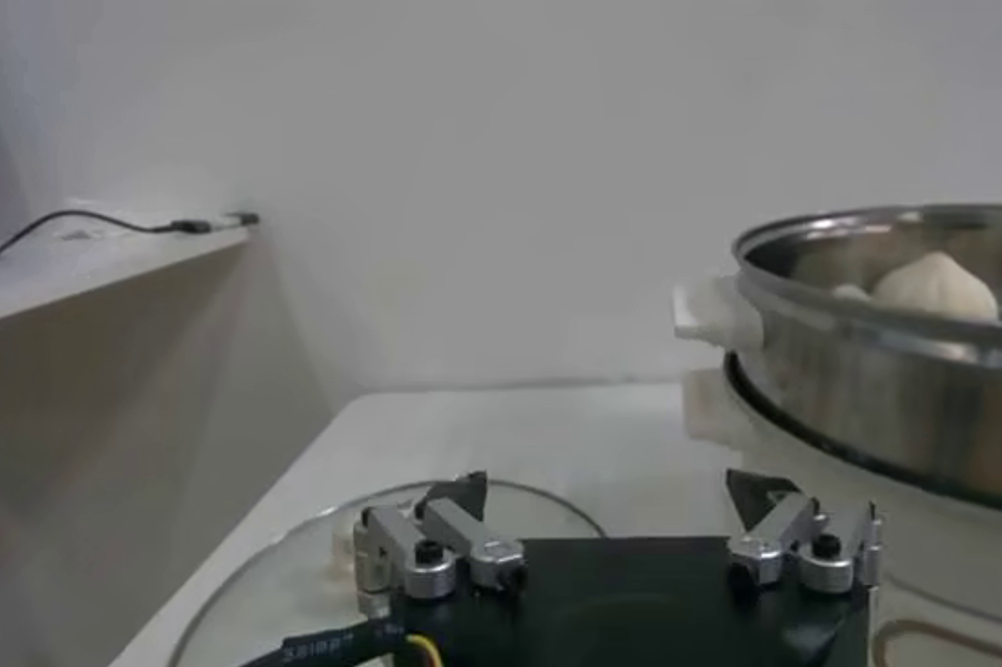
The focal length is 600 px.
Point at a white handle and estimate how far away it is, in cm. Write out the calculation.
Pixel: (715, 316)
Edges: (674, 312), (756, 312)
Size in the image = 756 − 674 = 82 px
Physical size ≈ 4.4 cm
Distance from the camera = focal length × physical size ÷ size in the image = 600 × 4.4 ÷ 82 = 32.2 cm
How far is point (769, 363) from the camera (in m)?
0.30
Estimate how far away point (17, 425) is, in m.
0.77
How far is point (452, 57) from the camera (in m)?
0.60
